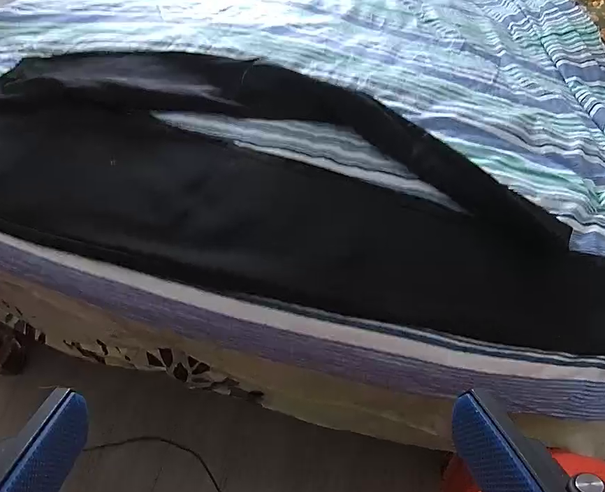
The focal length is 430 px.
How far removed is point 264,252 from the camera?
0.371 meters

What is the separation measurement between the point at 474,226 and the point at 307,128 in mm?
228

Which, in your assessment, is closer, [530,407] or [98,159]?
[530,407]

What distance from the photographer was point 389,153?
495 mm

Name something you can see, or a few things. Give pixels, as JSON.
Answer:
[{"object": "thin black cable", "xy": [219, 489]}]

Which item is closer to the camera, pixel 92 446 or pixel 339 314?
pixel 339 314

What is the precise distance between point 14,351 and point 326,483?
0.647 meters

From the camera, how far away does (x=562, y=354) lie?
1.102 feet

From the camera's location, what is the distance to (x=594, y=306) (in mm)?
365

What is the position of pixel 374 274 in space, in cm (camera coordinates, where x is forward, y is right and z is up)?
(36.9, 6.3, -2.4)

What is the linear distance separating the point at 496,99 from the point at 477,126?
0.134 metres

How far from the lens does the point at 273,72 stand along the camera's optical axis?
0.539 meters

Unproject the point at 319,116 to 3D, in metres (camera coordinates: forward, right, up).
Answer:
(0.530, 0.023, 0.164)

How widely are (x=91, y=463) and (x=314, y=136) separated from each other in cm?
66.0

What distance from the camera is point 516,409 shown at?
0.344m

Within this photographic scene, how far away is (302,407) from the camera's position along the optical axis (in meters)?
0.511

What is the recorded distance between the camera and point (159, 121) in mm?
484

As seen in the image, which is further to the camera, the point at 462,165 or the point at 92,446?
the point at 92,446
